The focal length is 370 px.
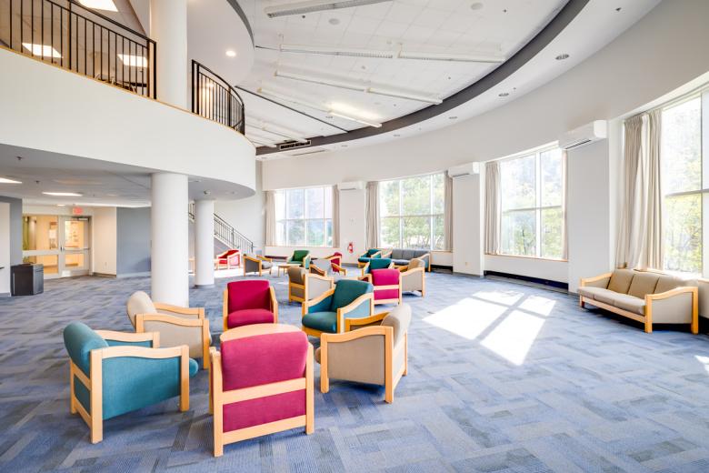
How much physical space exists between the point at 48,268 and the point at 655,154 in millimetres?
16472

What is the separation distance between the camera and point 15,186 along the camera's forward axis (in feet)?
25.0

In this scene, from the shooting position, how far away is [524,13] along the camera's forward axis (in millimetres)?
6438

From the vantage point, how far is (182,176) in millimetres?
5914

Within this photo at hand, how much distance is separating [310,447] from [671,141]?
759 cm

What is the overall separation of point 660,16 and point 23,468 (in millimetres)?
9322

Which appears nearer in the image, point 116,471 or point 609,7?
point 116,471

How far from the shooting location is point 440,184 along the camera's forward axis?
536 inches

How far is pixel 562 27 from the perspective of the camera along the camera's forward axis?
20.8 ft

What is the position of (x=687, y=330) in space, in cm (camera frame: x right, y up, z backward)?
(513, -145, -562)

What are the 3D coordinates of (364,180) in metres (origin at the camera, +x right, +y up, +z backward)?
(0.44, 2.34, -15.25)

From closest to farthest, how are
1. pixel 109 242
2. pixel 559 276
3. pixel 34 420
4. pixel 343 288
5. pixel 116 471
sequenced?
1. pixel 116 471
2. pixel 34 420
3. pixel 343 288
4. pixel 559 276
5. pixel 109 242

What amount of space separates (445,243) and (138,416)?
11.2m

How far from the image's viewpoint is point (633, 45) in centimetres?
640

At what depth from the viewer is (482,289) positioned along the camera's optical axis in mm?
9414

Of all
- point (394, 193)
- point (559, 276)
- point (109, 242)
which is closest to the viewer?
point (559, 276)

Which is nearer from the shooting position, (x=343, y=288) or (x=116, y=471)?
(x=116, y=471)

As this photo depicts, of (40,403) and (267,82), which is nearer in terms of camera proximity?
(40,403)

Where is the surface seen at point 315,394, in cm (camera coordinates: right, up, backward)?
(-38, -154, -357)

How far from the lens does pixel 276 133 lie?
14156 millimetres

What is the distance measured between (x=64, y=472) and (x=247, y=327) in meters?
1.80

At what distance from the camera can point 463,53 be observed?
8.03m

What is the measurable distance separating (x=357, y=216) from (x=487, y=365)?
455 inches
